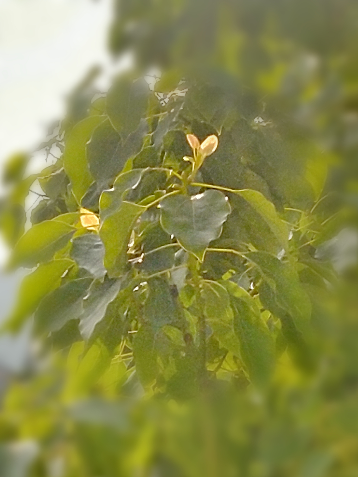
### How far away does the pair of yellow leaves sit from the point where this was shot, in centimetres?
around 104.1 cm

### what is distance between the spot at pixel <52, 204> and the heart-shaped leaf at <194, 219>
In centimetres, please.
around 26.5 cm

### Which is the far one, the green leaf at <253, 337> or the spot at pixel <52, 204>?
the spot at pixel <52, 204>

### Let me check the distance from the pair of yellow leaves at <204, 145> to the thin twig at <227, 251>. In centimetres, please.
around 13.6 cm

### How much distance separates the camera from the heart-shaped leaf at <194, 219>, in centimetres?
around 92.6 cm

